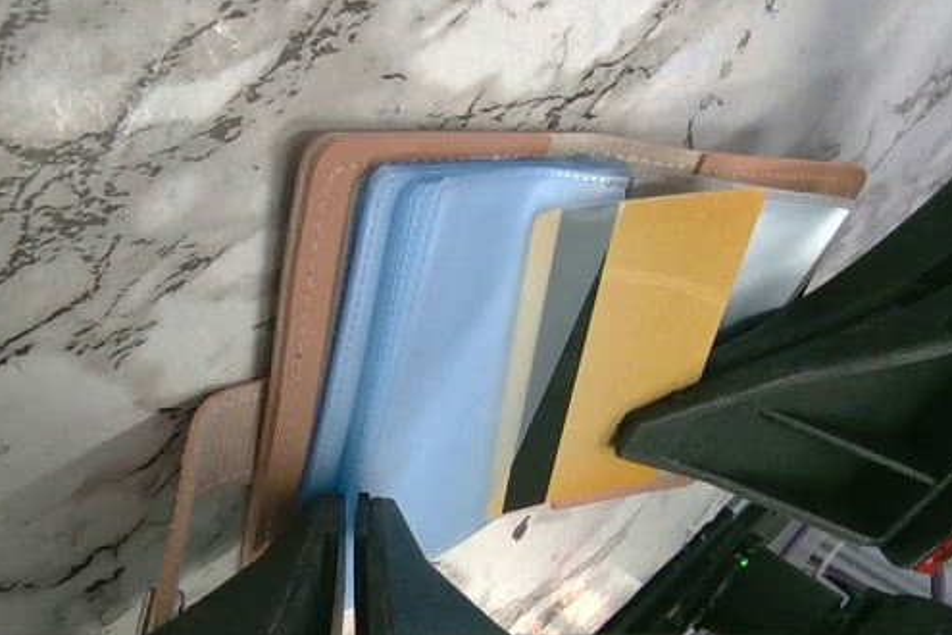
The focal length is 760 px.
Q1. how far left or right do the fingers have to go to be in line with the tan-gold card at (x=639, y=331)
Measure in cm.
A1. Right 6.5 centimeters

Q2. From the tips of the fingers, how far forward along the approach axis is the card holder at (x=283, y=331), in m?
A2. Approximately 0.008 meters

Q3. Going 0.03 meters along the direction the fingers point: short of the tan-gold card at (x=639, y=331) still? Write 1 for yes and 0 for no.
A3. 1

